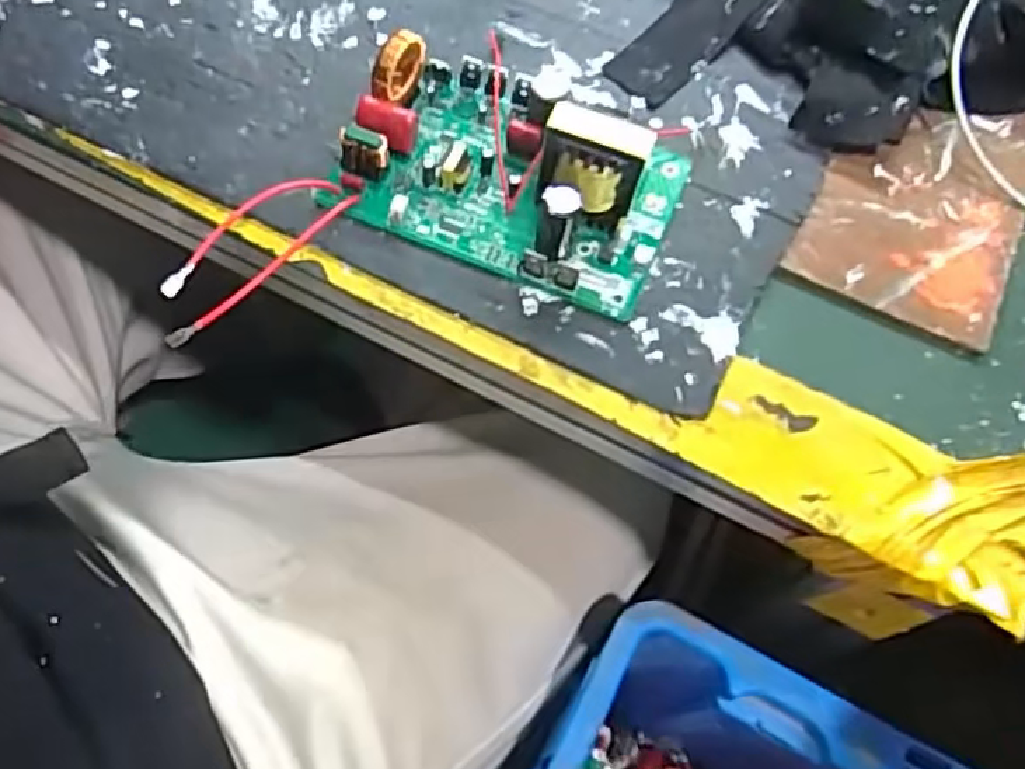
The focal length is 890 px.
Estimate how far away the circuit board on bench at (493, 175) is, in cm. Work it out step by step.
Endpoints: (357, 99), (665, 233)
True size: about 14.6 cm
Size in pixels = sqrt((665 - 357)^2 + (233 - 99)^2) = 336 px
Distance = focal length * true size / size in pixels = 890 * 14.6 / 336 = 38.7 cm
